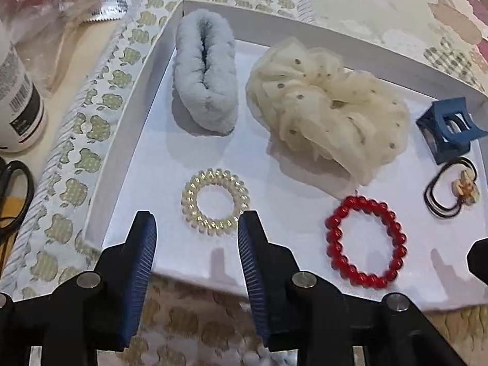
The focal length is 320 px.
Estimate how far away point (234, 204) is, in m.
0.194
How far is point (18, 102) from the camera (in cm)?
18.0
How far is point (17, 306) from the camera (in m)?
0.070
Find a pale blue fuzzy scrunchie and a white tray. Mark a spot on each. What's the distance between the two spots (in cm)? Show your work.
Pale blue fuzzy scrunchie: at (206, 72), depth ~ 19.7 cm
White tray: at (294, 223), depth ~ 19.1 cm
Offset across the image ~ 11.1 cm
Depth offset = 19.7 - 19.1 = 0.6 cm
Straight-line distance = sqrt(offset across the image**2 + depth offset**2) = sqrt(11.1**2 + 0.6**2) = 11.1 cm
